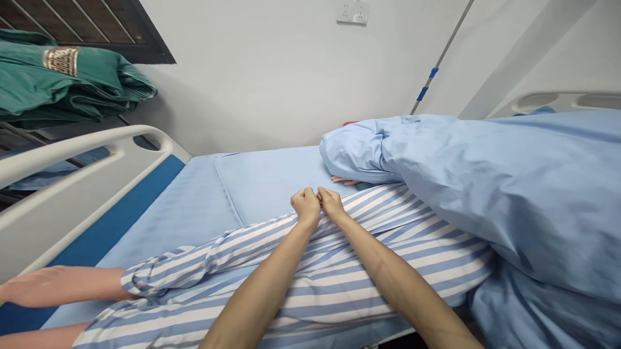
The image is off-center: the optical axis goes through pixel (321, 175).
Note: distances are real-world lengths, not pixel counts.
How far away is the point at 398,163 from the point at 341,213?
21.1cm

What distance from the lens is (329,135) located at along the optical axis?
57.5cm

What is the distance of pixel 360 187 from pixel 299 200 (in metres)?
0.36

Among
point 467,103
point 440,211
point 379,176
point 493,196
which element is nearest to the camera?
point 493,196

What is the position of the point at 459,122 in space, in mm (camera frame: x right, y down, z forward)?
(324, -164, 354)

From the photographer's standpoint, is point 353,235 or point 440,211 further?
point 440,211

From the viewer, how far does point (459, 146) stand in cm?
29.3

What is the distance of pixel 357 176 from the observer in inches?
21.18

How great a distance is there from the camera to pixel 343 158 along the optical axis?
1.732 feet

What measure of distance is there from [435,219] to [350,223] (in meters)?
0.23

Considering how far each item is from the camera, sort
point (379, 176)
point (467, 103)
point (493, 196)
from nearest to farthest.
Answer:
point (493, 196)
point (379, 176)
point (467, 103)

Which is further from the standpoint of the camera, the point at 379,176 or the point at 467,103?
the point at 467,103

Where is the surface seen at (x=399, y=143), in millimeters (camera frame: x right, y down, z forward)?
(197, -108, 387)

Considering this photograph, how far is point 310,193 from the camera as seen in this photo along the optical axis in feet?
1.12

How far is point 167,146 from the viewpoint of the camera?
0.67 meters

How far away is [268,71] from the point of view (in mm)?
1307

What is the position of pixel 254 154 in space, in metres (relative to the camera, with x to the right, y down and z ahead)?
(-0.372, -0.150, 0.826)

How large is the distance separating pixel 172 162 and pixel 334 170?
0.72 m

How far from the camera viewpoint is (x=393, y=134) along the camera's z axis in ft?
1.36

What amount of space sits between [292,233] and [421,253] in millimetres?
287

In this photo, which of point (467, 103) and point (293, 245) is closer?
point (293, 245)

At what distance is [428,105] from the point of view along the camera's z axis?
44.23 inches

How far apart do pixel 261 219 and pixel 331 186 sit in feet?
1.01
